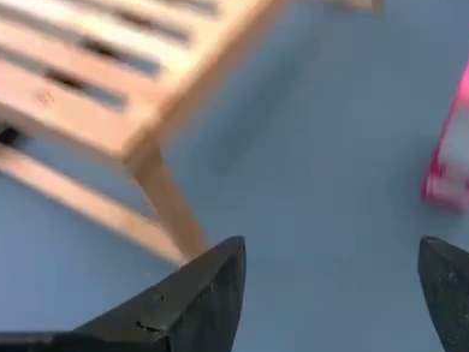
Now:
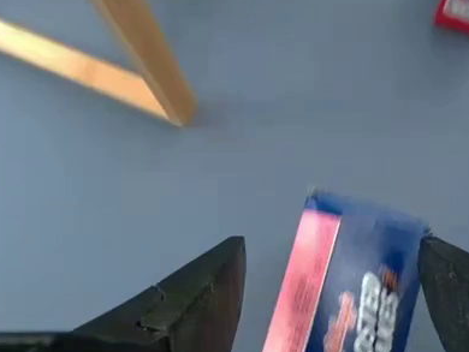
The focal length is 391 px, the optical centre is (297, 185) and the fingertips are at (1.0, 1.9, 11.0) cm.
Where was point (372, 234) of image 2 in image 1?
out of view
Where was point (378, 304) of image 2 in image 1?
out of view
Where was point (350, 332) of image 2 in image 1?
out of view
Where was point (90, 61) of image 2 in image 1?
[131, 216]
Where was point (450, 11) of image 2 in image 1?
[432, 190]
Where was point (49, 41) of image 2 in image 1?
[101, 197]
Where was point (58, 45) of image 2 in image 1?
[107, 200]
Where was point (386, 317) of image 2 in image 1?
out of view
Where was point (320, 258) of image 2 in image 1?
out of view
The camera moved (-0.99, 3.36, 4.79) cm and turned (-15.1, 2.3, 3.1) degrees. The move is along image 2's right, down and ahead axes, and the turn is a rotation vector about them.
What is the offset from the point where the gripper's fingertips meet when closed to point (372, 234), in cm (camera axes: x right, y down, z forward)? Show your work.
Same point in image 1: out of view, so can't triangulate
Depth by eye: about 11.6 cm
Right of the camera = (x - centre x) * depth / focal length = (372 - 297) * 11.6 / 391 = 2.2 cm
Down from the camera = (y - centre y) * depth / focal length = (234 - 185) * 11.6 / 391 = 1.5 cm
From the fingertips = (right, down, depth) - fingertips = (2.2, 1.5, 11.6) - (1.0, 1.9, 11.0) = (1.2, -0.4, 0.6) cm
Would the fingertips close on that exact spot? maybe
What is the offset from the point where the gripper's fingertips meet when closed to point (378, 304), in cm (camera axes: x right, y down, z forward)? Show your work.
Same point in image 1: out of view, so can't triangulate
Depth by eye: about 10.9 cm
Right of the camera = (x - centre x) * depth / focal length = (378 - 297) * 10.9 / 391 = 2.3 cm
Down from the camera = (y - centre y) * depth / focal length = (304 - 185) * 10.9 / 391 = 3.3 cm
From the fingertips = (right, down, depth) - fingertips = (2.3, 3.3, 10.9) - (1.0, 1.9, 11.0) = (1.3, 1.4, -0.1) cm
Would the fingertips close on that exact spot? maybe
